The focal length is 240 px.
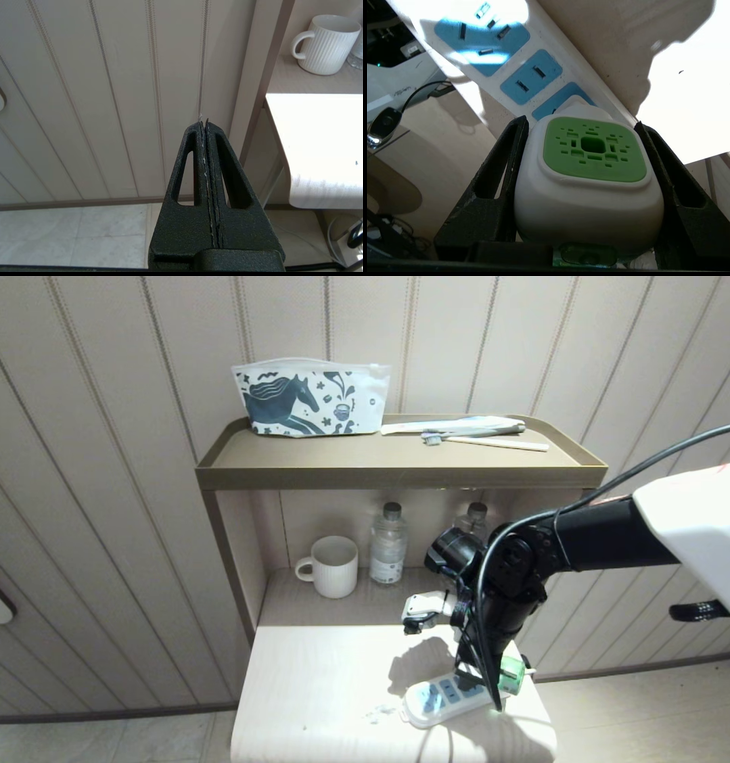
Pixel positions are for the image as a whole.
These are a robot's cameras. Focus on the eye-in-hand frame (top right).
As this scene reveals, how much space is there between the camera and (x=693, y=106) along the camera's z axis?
0.217 m

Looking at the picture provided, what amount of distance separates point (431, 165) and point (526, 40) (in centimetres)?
111.4

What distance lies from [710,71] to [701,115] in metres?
0.042

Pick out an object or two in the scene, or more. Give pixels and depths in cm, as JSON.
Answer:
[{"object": "power strip", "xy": [529, 74], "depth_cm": 18.6}]

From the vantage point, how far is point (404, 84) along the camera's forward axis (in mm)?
709

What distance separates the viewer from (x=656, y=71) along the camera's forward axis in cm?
20.0

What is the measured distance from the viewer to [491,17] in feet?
0.541

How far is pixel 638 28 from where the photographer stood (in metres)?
0.181

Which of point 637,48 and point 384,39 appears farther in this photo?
point 384,39

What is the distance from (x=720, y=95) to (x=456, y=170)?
44.60 inches

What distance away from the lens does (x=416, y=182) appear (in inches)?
46.95

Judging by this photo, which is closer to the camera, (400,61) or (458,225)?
(458,225)

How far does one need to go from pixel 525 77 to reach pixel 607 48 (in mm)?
68

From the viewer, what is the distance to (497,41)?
173mm

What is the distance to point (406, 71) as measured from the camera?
69.0 centimetres

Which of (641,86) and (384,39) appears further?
(384,39)

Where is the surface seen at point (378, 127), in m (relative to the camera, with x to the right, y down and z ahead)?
(-0.239, -0.011, 0.359)

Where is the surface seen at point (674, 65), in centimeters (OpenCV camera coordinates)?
(10.4, -5.8, 19.7)
